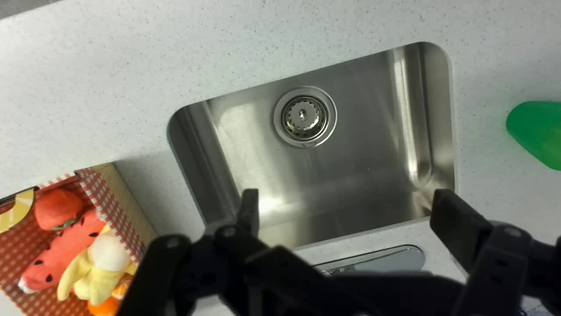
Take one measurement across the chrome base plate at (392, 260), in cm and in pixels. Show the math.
Actual size ≈ 15.9 cm
Edge pixels: (326, 262), (425, 257)
Size in pixels = √((425 - 326)² + (262 - 257)²) = 99 px
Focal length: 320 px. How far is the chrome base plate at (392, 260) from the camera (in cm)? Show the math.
Distance from the camera = focal length × actual size / size in pixels = 320 × 15.9 / 99 = 51.4 cm
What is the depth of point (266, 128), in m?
0.599
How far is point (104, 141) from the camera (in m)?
0.434
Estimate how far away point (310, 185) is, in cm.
64.0
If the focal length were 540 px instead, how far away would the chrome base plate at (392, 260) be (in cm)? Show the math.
Distance from the camera = focal length × actual size / size in pixels = 540 × 15.9 / 99 = 86.7 cm
